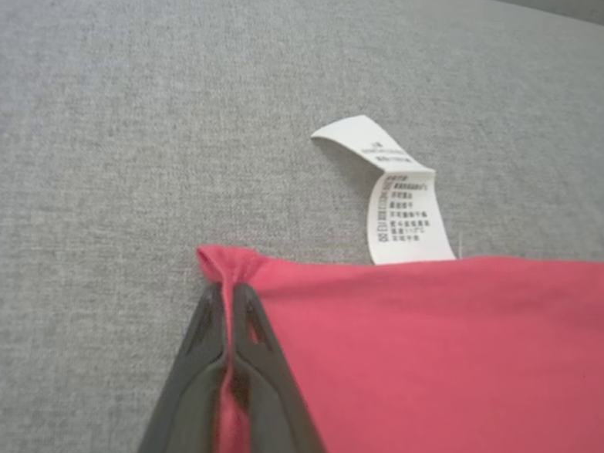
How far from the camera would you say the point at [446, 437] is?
9 cm.

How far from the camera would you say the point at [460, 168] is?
14 cm.

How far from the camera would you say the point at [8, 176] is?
9 cm.

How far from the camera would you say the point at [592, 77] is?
21 cm.

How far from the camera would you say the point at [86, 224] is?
9 cm.

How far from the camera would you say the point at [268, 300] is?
10 cm.

